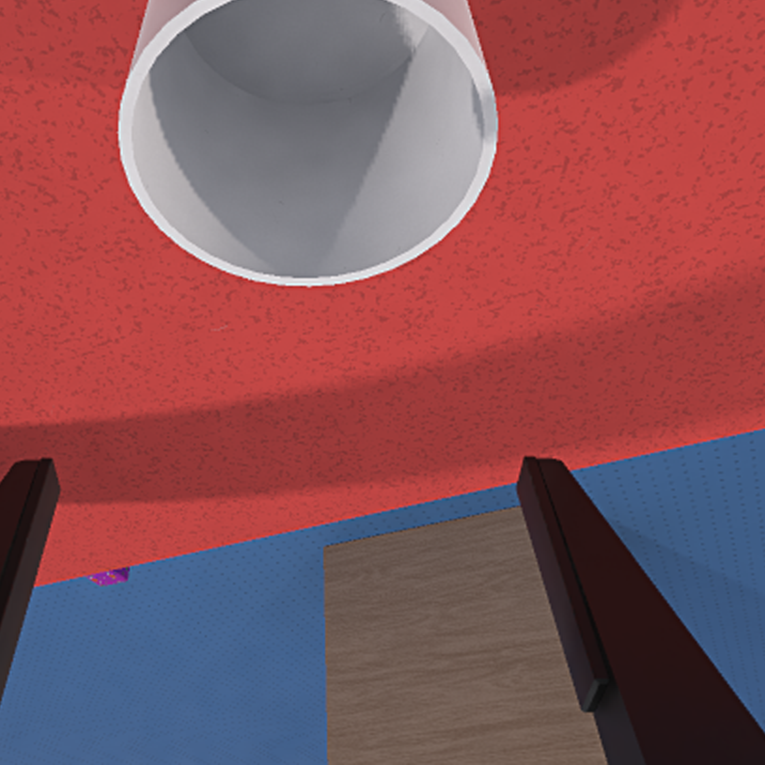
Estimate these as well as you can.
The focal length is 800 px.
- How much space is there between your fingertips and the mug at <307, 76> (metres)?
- The mug at <307, 76> is 0.168 metres away.
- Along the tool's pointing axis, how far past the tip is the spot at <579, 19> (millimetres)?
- Something like 167 millimetres.
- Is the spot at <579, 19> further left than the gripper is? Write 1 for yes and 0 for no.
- 0
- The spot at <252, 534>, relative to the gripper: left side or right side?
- Left, I think.
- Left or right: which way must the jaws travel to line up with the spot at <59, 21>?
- That's left.
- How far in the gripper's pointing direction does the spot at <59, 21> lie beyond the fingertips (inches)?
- Around 6.7 inches forward.
